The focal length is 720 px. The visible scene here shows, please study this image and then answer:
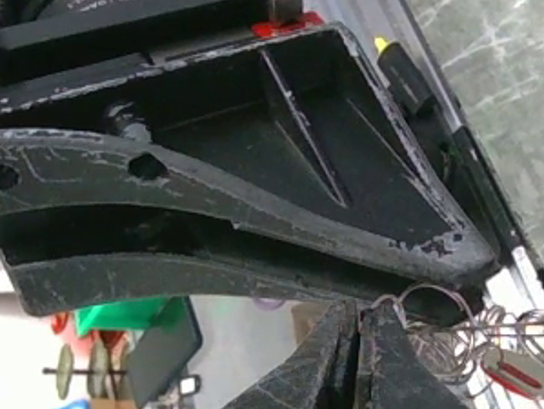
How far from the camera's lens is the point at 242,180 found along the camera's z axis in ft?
0.54

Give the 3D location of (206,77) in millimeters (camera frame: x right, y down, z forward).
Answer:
(-15, -31, 179)

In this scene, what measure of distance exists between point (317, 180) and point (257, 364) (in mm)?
583

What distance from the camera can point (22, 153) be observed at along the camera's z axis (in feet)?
0.54

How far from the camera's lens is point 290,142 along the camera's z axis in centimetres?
17.9

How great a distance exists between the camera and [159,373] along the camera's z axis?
0.87m

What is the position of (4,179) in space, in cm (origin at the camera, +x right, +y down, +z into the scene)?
(-5.9, -0.6, 17.3)

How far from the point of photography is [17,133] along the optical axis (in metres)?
0.17

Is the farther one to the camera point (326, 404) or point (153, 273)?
point (153, 273)

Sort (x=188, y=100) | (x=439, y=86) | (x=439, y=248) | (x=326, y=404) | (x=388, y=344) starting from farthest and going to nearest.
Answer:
(x=439, y=86) > (x=188, y=100) > (x=439, y=248) > (x=388, y=344) > (x=326, y=404)

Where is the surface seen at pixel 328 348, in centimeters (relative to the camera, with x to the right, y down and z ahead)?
(0.9, 2.3, 11.4)

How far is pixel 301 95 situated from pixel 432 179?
0.139 feet

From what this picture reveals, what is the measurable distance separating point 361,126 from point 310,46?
25 millimetres

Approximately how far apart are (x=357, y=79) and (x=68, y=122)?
0.07 m

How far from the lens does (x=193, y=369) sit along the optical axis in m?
0.84

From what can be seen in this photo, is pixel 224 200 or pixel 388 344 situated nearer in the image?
pixel 388 344

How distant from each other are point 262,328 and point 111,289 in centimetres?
53.8

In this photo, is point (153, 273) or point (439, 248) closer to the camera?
point (439, 248)

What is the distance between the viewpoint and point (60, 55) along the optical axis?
0.18 metres

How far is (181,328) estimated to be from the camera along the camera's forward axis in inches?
33.60

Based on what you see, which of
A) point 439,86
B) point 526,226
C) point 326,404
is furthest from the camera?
point 439,86

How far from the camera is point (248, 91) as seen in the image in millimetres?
186

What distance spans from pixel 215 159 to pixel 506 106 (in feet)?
1.27
